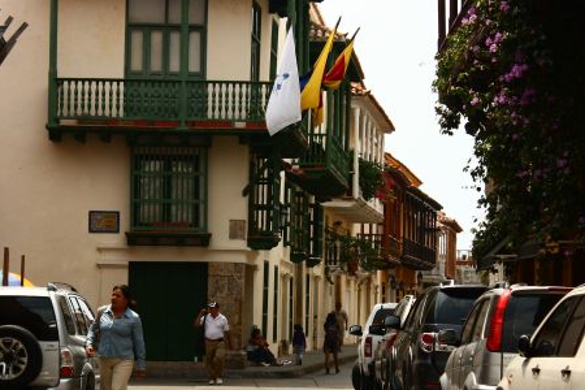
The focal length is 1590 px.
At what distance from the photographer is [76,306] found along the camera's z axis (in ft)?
65.9

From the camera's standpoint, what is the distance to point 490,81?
2489cm

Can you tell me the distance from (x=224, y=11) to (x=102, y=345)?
2000 centimetres

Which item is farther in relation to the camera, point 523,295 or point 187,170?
point 187,170

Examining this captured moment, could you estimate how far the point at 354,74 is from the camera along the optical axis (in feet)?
179

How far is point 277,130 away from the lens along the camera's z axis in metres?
34.9

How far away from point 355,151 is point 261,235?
23.4 meters

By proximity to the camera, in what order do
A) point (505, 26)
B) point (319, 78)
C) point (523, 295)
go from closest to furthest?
point (523, 295)
point (505, 26)
point (319, 78)

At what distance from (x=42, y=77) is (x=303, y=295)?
17.0 meters

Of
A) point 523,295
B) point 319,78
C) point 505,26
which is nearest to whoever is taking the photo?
point 523,295

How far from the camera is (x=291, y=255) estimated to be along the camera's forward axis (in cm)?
4695

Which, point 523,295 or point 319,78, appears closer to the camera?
point 523,295

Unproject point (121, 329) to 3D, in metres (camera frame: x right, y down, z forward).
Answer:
(-2.03, 1.60, 18.81)

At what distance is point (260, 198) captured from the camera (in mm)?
39870

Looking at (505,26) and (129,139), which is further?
(129,139)

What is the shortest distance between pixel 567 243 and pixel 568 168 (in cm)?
206

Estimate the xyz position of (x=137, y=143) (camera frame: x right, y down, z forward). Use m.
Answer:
(-3.67, -1.21, 37.51)

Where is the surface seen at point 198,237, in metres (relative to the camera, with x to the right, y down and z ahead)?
(-2.21, 0.99, 37.35)

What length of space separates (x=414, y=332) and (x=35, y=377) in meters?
5.44

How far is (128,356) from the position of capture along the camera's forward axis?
18.8 metres

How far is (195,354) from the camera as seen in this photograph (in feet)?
124

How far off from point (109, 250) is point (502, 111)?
17.0 metres

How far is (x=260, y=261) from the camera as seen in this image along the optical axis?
1609 inches
